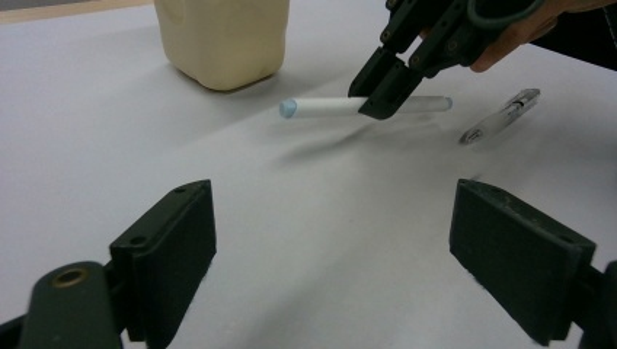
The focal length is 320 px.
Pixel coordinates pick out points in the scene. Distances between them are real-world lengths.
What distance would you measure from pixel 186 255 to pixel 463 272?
14.4cm

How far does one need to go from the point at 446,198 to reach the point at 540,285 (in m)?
0.140

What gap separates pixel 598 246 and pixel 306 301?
183 mm

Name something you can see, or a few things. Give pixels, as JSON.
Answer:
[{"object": "clear pen", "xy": [499, 117]}]

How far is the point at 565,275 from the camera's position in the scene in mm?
63

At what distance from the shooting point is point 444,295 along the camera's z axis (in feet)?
0.501

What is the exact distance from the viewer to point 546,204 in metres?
0.211

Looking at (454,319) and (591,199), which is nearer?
(454,319)

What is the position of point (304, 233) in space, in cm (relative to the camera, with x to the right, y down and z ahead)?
(-0.1, 3.2, 16.9)

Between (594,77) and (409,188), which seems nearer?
(409,188)

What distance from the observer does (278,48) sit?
25.9cm

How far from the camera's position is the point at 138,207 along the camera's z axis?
167 mm

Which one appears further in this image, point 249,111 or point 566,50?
point 566,50

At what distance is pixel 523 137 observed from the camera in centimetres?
26.8

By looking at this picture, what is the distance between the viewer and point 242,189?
0.606ft

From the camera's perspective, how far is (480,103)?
0.988 ft

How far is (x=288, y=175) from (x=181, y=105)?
106 mm

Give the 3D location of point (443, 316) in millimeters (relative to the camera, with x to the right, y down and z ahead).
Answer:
(63, 66, 145)
